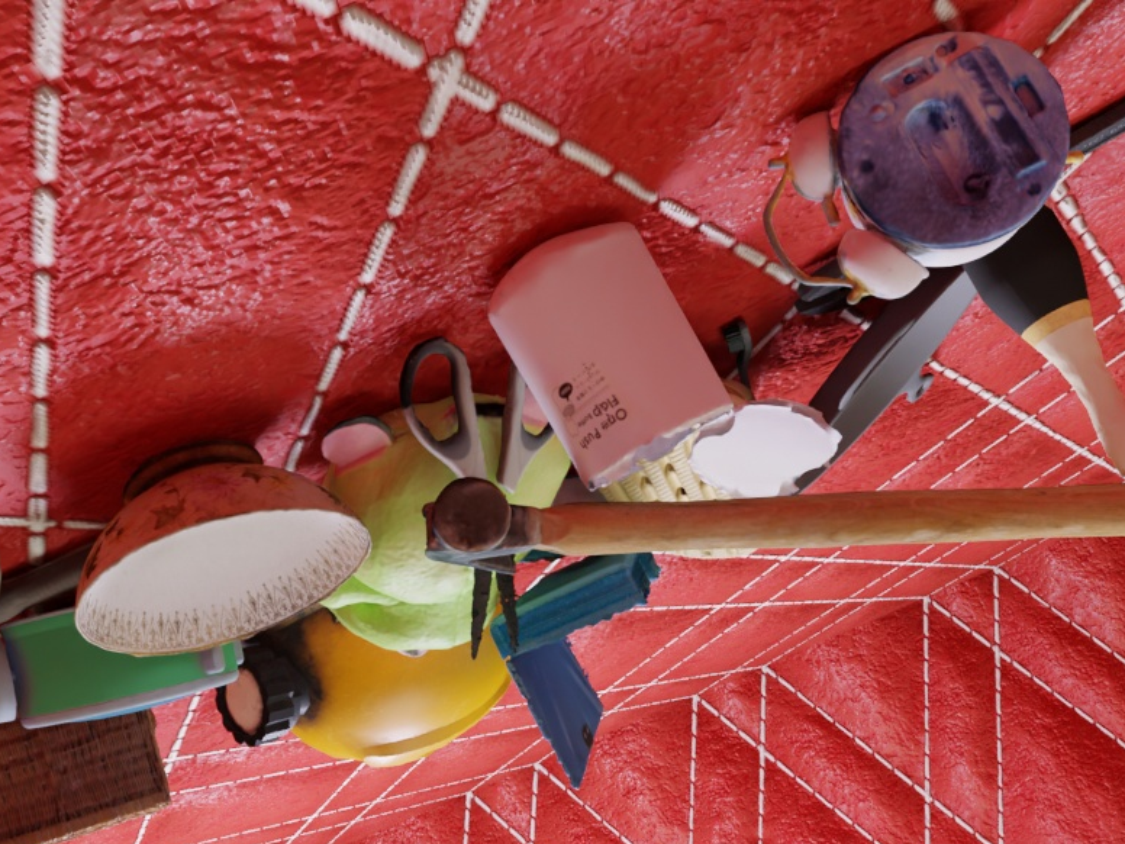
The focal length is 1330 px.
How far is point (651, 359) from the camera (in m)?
0.563
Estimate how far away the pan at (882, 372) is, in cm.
86.8
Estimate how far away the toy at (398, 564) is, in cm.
72.9
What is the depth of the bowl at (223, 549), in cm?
64.6
